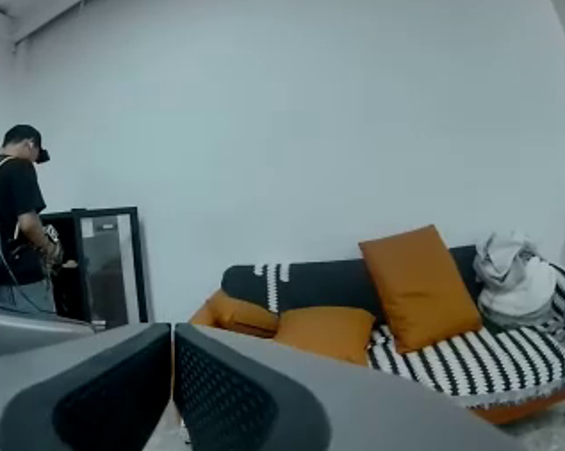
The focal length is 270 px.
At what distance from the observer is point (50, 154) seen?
1475 millimetres

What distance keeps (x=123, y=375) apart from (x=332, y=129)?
56.33 inches

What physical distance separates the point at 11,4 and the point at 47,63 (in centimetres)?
68.1

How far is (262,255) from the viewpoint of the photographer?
1.446 metres

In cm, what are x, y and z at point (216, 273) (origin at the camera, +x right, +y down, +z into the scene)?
(-35.2, 27.3, 147.6)

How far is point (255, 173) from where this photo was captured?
1.410 m

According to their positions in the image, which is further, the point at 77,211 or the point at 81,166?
the point at 81,166

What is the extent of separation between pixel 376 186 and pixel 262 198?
22.25 inches

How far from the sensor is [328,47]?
1321 millimetres

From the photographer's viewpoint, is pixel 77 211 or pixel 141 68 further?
pixel 141 68

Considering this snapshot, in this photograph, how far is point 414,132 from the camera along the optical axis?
133.8cm

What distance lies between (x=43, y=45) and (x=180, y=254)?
7.296ft

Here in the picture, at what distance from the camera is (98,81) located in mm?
1400

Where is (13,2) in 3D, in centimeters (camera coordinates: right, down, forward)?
(-201.9, -189.5, 101.7)

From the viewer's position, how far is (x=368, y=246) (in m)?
1.326

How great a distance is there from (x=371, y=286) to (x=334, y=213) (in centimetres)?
38.6

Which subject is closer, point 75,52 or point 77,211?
point 77,211

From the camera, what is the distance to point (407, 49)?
1294mm

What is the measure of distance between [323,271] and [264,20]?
1385 millimetres

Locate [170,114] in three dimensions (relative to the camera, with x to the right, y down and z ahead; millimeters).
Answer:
(-622, -654, 1401)

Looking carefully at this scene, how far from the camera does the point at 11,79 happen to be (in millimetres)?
1314
